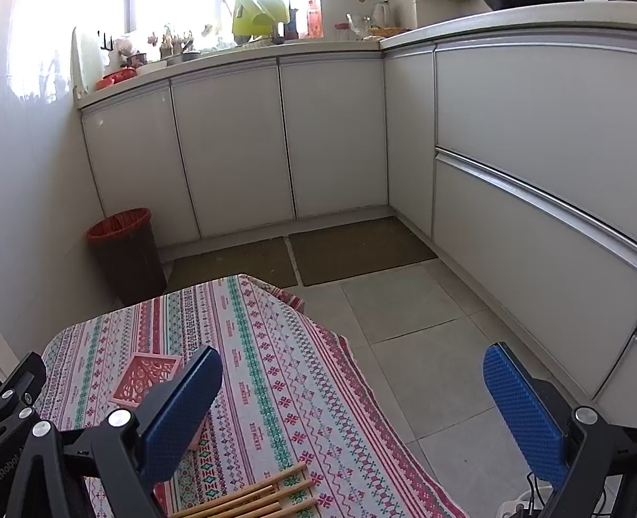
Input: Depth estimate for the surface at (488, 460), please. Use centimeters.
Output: Looks like 46.4cm.
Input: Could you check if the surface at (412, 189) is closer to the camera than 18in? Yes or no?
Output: No.
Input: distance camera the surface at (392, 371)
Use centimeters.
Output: 70.8cm.
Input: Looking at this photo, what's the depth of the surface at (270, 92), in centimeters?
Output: I'd say 104.7cm.
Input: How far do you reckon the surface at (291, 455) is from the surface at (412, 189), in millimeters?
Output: Just about 979mm.
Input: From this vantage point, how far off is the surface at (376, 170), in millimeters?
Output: It's about 1276mm away.
